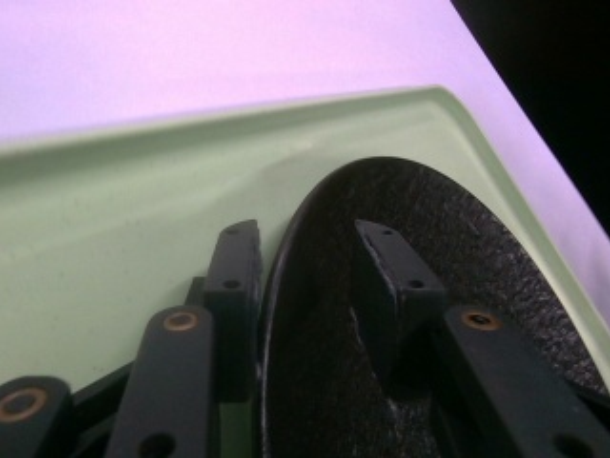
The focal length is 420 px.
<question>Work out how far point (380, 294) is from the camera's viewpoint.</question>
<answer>0.083 metres</answer>
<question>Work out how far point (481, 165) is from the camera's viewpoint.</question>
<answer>0.306 metres</answer>
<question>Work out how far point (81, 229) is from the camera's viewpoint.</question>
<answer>0.095 metres</answer>
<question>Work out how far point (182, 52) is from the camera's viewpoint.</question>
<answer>0.152 metres</answer>
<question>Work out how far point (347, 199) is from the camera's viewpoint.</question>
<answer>0.131 metres</answer>
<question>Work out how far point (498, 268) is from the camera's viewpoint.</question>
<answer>0.205 metres</answer>
